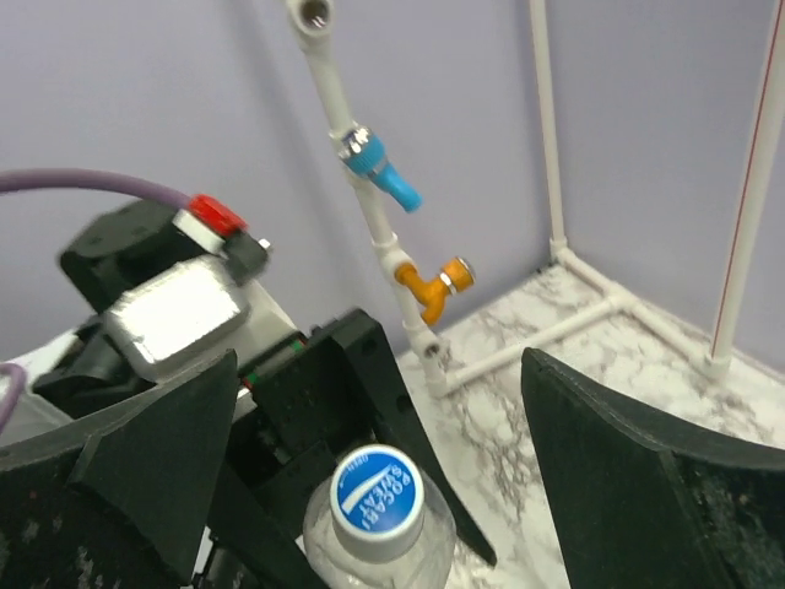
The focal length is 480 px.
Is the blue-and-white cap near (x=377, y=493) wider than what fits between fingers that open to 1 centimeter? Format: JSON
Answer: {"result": true}
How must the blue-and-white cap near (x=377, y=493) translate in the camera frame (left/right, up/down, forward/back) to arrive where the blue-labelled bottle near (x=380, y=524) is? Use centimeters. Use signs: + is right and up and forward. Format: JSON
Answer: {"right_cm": 0.1, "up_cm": -0.8, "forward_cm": -0.3}
